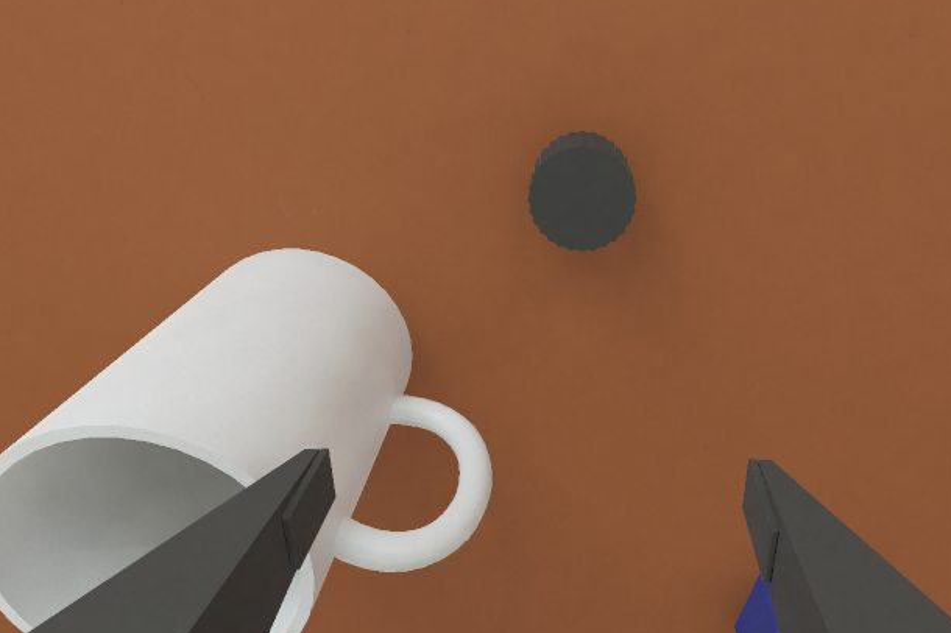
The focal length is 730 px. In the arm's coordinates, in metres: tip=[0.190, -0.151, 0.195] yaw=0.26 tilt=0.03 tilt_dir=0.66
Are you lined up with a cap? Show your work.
Cap: at (582, 192)
Going straight down, the gripper lands at: (553, 286)
Error right in the picture ≈ 0.010 m
Error up in the picture ≈ 0.040 m
Picture right, in the arm's axes = (cos(yaw), sin(yaw)) = (cos(0.26), sin(0.26)) = (0.966, 0.257)
Picture up, in the arm's axes = (-sin(yaw), cos(yaw)) = (-0.257, 0.966)
Move = error right × picture right + error up × picture up = 0.010 × (0.966, 0.257) + 0.040 × (-0.257, 0.966) = (-0.001, 0.041) m
Target = tip + move = (0.190, -0.151) + (-0.001, 0.041) = (0.189, -0.110) m
Length of the move = √((-0.001)² + 0.041²) = 0.041 m
Lined up (within 0.02 m)? 0.041 ≥ 0.02, so no
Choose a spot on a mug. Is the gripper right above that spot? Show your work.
Mug: at (231, 409)
Going straight down, the gripper lands at: (553, 286)
Error right in the picture ≈ -0.070 m
Error up in the picture ≈ 0.007 m (as if seen from straight overhead; perspective puts the point's pixel below the landing spot)
Picture right, in the arm's axes = (cos(yaw), sin(yaw)) = (cos(0.26), sin(0.26)) = (0.966, 0.257)
Picture up, in the arm's axes = (-sin(yaw), cos(yaw)) = (-0.257, 0.966)
Move = error right × picture right + error up × picture up = -0.070 × (0.966, 0.257) + 0.007 × (-0.257, 0.966) = (-0.069, -0.011) m
Target = tip + move = (0.190, -0.151) + (-0.069, -0.011) = (0.121, -0.162) m
Length of the move = √((-0.069)² + (-0.011)²) = 0.070 m
Lined up (within 0.02 m)? 0.070 ≥ 0.02, so no
